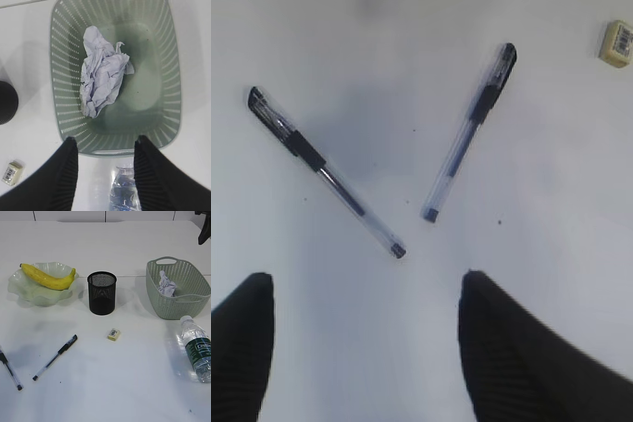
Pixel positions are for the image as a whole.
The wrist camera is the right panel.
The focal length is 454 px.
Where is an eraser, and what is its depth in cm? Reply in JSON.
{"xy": [618, 42], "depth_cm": 36.2}
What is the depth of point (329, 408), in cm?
30.0
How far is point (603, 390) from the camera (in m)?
0.069
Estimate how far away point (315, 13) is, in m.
0.318
